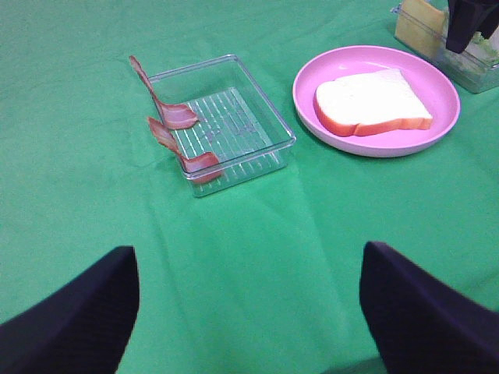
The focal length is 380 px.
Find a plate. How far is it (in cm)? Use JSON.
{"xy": [333, 64], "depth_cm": 57.1}
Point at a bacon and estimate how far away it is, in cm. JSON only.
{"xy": [179, 117], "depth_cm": 52.9}
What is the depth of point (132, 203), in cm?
44.1
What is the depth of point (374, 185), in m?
0.45
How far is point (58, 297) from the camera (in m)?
0.09
